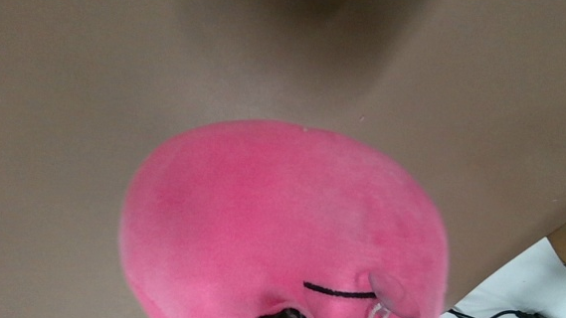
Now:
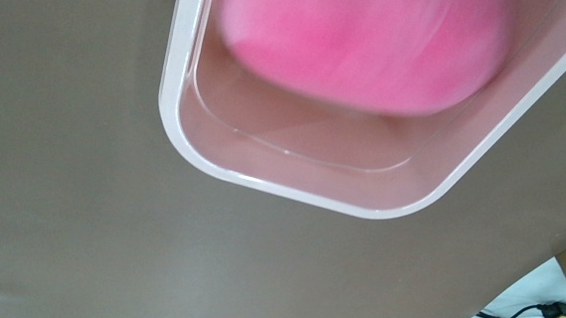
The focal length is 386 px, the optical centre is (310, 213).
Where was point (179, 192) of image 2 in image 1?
[111, 21]
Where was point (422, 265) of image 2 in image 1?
hidden
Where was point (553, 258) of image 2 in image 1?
[544, 239]
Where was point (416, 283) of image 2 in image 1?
hidden
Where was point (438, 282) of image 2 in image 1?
hidden
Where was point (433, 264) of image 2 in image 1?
hidden
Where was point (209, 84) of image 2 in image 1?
out of view
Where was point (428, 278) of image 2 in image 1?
hidden
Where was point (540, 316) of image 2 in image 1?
out of view
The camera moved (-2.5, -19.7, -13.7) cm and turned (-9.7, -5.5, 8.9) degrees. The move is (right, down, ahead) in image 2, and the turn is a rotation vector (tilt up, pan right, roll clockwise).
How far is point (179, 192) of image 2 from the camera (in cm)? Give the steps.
In image 1: (111, 21)
Lens distortion: small
Corrected for the turn = (111, 21) rotated by (9.7, 5.5, -8.9) degrees = (106, -23)
Disparity in y = -23 - 192 = -215 px
Pixels from centre = -23 - 213 = -236 px
Depth = (focal length * move down - pixels from centre * move ahead) / disparity = (386 * (-19.7) - (-236) * (-13.7)) / (-215) = (-7604.2 - 3233.2) / (-215) = -10837.4 / (-215) = 50.4 cm
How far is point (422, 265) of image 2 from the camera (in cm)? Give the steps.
In image 1: hidden, so can't triangulate
Depth by eye: about 66.7 cm
